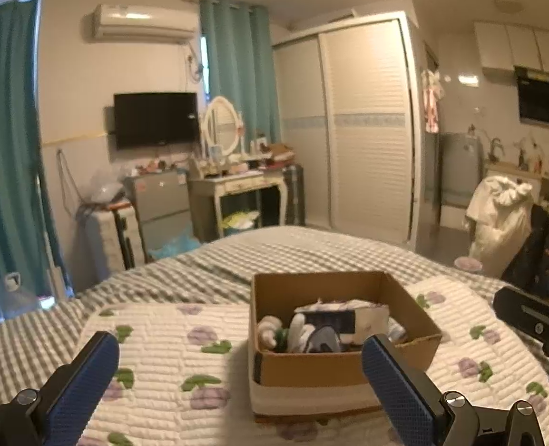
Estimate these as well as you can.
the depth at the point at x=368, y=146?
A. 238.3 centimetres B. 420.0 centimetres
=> A
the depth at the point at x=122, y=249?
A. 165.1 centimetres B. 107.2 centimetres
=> A
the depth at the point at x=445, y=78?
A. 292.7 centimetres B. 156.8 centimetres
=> A
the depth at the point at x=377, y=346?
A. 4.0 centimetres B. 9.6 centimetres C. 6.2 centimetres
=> B
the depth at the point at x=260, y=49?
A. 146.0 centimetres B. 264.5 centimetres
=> B
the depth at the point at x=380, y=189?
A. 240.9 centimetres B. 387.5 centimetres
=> A
